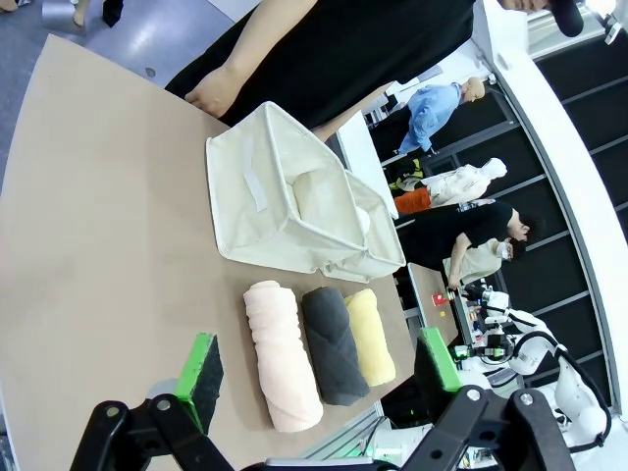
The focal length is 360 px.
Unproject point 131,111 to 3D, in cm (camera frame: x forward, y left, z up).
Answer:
(43.7, 25.7, 18.4)

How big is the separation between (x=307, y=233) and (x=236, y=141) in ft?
0.63

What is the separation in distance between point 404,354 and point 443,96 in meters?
1.90

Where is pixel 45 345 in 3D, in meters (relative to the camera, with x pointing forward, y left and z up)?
(0.245, 0.239, -0.094)

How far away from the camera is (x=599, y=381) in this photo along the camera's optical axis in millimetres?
2849

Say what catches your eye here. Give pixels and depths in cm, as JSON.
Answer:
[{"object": "brown table", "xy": [87, 246], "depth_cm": 32.2}, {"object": "dark grey towel", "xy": [332, 342], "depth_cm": 58.3}, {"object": "pale pink towel", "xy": [282, 353], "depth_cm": 45.8}, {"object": "yellow towel", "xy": [369, 335], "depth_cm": 73.5}]

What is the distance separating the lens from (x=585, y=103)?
123.11 inches

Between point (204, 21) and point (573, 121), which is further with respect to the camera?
point (573, 121)

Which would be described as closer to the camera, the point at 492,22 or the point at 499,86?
the point at 492,22

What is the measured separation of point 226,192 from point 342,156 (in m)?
0.87

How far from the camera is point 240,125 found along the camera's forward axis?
554mm

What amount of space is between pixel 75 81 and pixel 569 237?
14.293 feet

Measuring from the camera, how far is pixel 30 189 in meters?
0.28

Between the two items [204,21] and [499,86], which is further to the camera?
[499,86]

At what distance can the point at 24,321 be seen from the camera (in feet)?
0.77

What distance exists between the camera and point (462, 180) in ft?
10.08

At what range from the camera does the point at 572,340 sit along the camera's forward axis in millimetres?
3141

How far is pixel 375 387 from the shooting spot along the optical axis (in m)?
0.78
